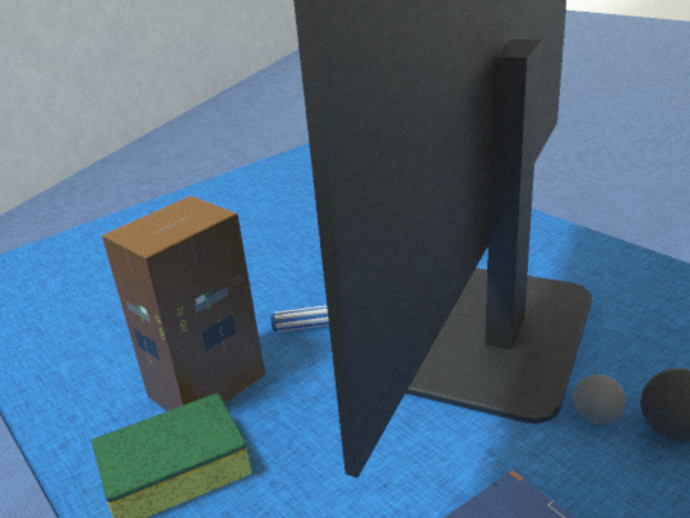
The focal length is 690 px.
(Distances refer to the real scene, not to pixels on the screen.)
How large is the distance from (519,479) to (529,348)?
0.600 feet

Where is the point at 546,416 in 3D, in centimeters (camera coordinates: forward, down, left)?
(57.9, 13.0, -16.6)

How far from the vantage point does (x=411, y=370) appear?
463 millimetres

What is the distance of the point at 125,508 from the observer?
510mm

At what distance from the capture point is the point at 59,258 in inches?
35.82

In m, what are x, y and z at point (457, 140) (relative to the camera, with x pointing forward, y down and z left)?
(0.482, -0.081, -0.077)

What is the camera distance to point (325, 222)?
0.319m

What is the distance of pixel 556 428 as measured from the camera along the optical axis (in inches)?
22.76

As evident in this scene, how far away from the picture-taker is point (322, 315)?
717 millimetres

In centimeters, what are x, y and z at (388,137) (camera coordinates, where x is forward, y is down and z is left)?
(36.4, -6.3, -2.2)

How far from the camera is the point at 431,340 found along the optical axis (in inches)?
19.60

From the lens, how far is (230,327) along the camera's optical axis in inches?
24.01

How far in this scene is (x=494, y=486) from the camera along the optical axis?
0.489 meters
